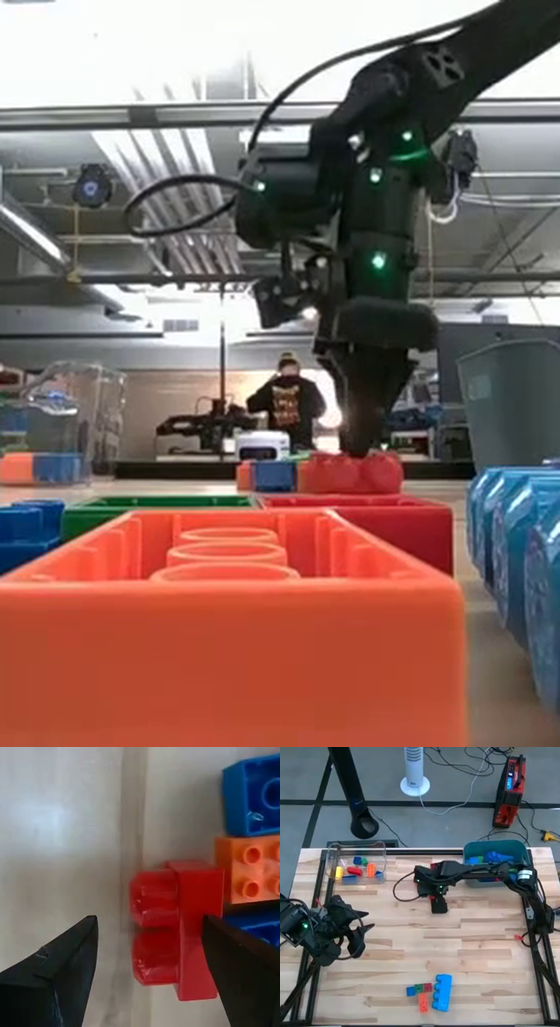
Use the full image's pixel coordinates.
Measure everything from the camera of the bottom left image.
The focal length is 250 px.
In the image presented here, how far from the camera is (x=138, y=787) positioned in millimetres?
124

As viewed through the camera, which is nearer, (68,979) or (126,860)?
(68,979)

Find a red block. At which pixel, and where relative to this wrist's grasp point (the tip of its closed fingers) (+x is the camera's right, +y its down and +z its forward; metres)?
[176, 930], offset (0.010, 0.003, 0.010)

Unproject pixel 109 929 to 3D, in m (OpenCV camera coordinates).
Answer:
(-0.017, 0.023, 0.140)

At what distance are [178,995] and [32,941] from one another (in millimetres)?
81

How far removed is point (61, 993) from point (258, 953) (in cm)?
5.4

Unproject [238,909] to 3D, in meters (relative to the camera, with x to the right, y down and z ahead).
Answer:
(0.053, 0.012, 0.139)

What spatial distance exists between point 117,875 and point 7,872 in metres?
0.056

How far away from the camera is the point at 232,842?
118 millimetres

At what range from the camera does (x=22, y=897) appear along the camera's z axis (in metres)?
0.129

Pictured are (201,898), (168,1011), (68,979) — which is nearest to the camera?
(68,979)

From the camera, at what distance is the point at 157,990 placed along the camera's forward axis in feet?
0.502

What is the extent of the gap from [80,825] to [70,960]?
0.252 ft

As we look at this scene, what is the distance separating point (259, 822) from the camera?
4.54 inches

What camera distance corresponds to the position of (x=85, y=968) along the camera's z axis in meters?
0.083

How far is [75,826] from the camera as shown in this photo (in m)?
0.124

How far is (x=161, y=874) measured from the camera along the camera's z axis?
4.66 inches

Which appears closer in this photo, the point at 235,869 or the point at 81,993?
the point at 81,993
